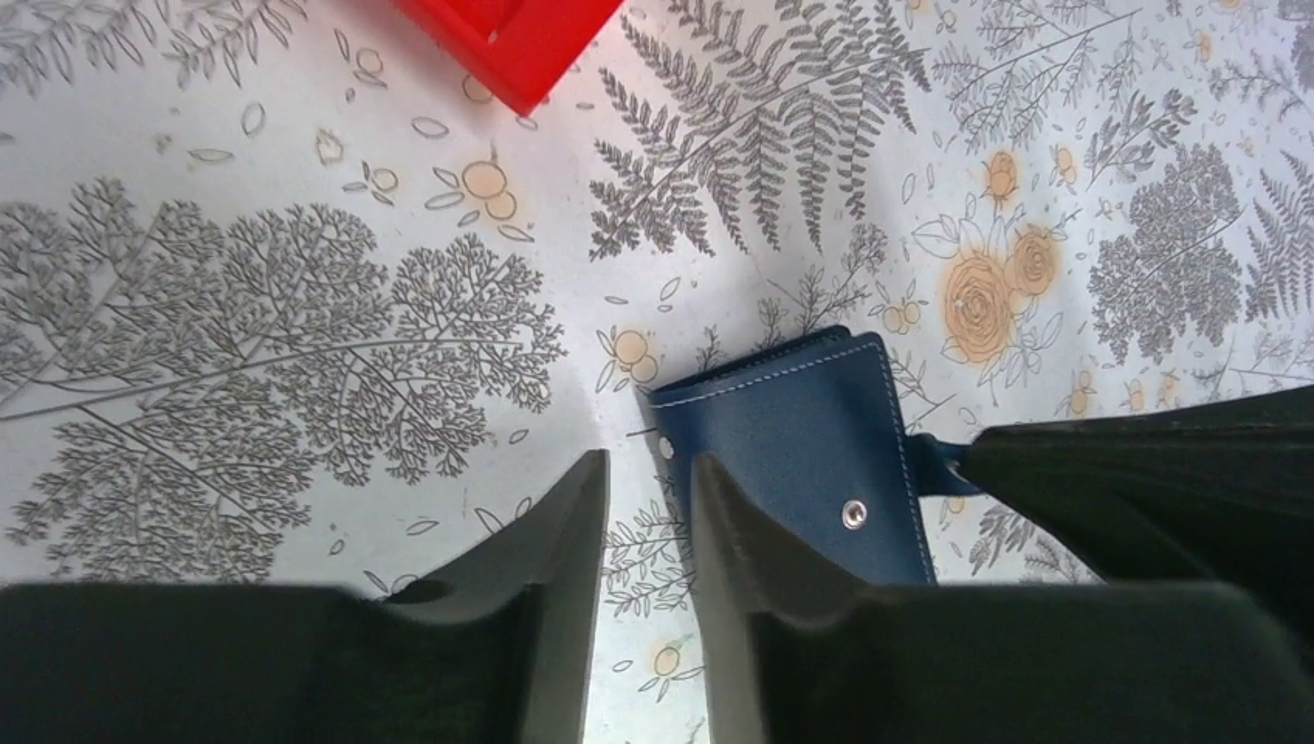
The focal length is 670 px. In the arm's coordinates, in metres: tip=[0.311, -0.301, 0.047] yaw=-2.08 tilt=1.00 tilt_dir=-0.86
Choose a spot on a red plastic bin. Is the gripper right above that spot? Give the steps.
Red plastic bin: at (518, 39)
Where the gripper would land: (582, 451)
Error right in the picture ≈ -0.031 m
Error up in the picture ≈ 0.089 m
Picture right, in the arm's axes = (cos(yaw), sin(yaw)) = (cos(-2.08), sin(-2.08)) = (-0.487, -0.873)
Picture up, in the arm's axes = (-sin(yaw), cos(yaw)) = (0.873, -0.487)
Move = error right · picture right + error up · picture up = -0.031 · (-0.487, -0.873) + 0.089 · (0.873, -0.487) = (0.093, -0.016) m
New position = tip + move = (0.311, -0.301) + (0.093, -0.016) = (0.404, -0.317) m
Distance to move = √(0.093² + (-0.016)²) = 0.094 m
Lined up (within 0.02 m)? 0.094 ≥ 0.02, so no
